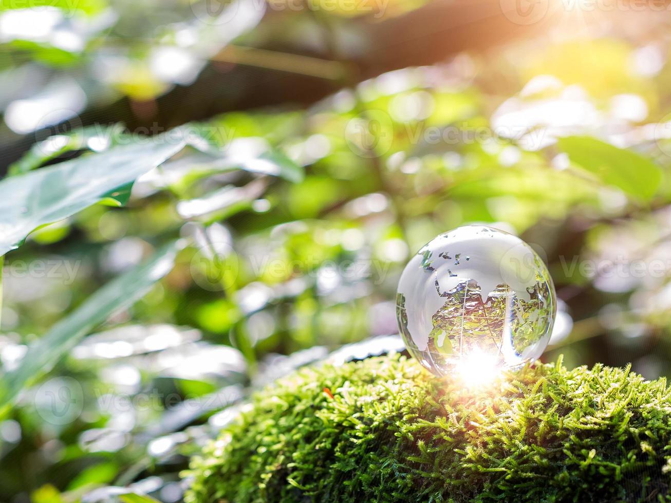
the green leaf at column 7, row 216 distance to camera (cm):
28.9
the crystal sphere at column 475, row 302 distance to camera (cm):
27.3
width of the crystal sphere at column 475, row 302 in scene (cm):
5.9
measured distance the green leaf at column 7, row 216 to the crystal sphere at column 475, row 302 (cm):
18.1
